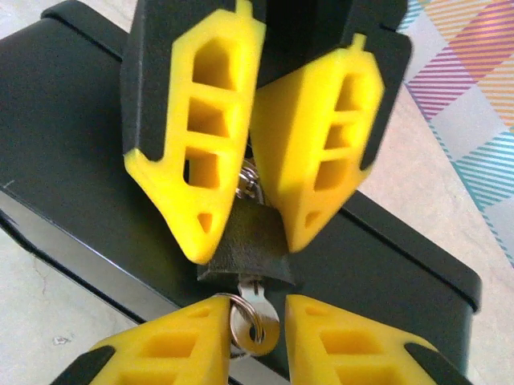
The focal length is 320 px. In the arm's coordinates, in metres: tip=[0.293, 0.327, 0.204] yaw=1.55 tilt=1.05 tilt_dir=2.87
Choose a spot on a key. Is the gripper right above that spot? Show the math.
Key: pixel (261, 325)
Going straight down, the gripper lands at: (258, 312)
Error right in the image ≈ -0.001 m
Error up in the image ≈ -0.004 m
Image right, in the arm's axes = (cos(yaw), sin(yaw)) = (cos(1.55), sin(1.55)) = (0.021, 1.000)
Image up, in the arm's axes = (-sin(yaw), cos(yaw)) = (-1.000, 0.021)
Move = error right * image right + error up * image up = -0.001 * (0.021, 1.000) + (-0.004) * (-1.000, 0.021) = (0.004, -0.001) m
Target = tip + move = (0.293, 0.327) + (0.004, -0.001) = (0.297, 0.326) m
Length of the move = sqrt(0.004^2 + (-0.001)^2) = 0.004 m
Lined up (within 0.02 m)? 0.004 < 0.02, so yes
